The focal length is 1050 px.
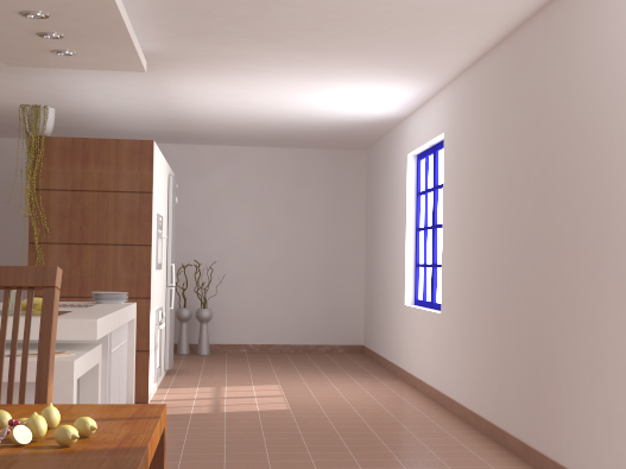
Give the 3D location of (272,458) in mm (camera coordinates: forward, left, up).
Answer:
(5818, 221, -1239)

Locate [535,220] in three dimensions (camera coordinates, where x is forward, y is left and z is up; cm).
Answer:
(574, -122, 8)

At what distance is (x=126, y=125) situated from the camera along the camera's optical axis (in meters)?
11.2

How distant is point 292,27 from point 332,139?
5.59 meters

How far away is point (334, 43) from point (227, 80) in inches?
66.6

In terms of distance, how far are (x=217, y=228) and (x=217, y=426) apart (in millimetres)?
6051

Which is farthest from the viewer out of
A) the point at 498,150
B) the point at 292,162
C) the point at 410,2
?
the point at 292,162

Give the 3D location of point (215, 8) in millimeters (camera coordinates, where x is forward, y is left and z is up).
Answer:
(5973, 540, 1262)

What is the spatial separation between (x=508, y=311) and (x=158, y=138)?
6905 millimetres

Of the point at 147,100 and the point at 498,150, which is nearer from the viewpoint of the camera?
the point at 498,150

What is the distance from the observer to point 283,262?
12.9 metres

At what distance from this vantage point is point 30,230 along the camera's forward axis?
802cm

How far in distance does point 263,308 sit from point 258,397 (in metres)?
4.35

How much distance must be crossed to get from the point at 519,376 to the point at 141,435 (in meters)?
4.21

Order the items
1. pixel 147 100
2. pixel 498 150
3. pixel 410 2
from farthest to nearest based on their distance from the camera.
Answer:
pixel 147 100, pixel 498 150, pixel 410 2

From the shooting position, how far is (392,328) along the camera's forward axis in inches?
420

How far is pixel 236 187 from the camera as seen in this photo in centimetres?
1286

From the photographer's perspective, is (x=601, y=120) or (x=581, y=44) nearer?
(x=601, y=120)

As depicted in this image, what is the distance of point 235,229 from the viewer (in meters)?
12.8

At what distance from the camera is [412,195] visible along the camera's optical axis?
10003 mm

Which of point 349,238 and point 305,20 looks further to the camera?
point 349,238

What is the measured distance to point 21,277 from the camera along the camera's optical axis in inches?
108

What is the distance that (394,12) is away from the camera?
233 inches
